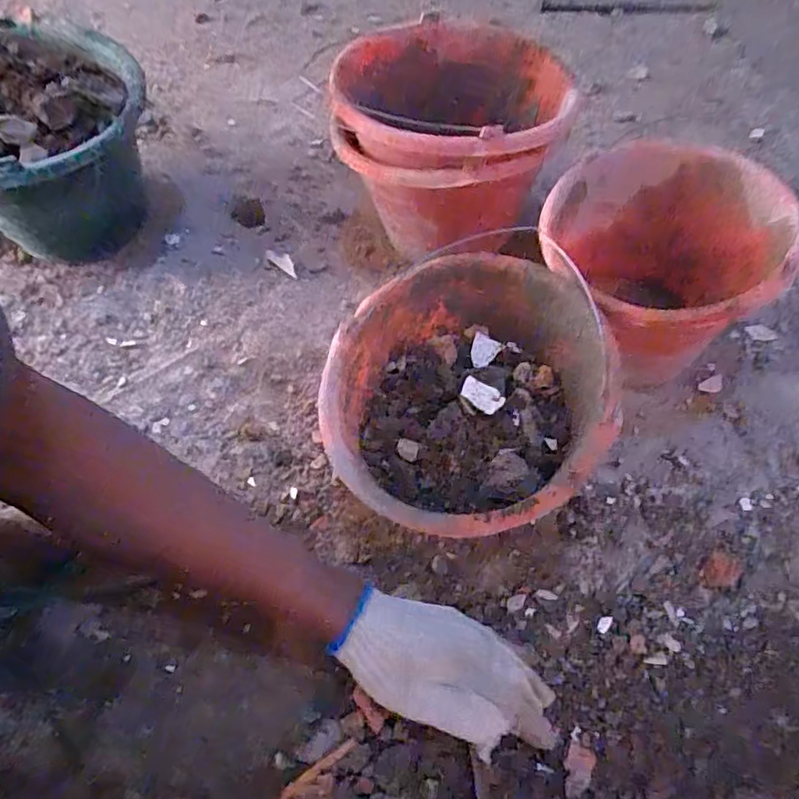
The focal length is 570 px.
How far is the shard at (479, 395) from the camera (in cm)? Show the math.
Endpoints: (462, 386), (502, 407)
Real size ~ 3.9 cm
Apparent size = sqrt((502 - 462)**2 + (407 - 386)**2) = 45 px
Distance = focal length * real size / apparent size = 570 * 3.9 / 45 = 49.4 cm
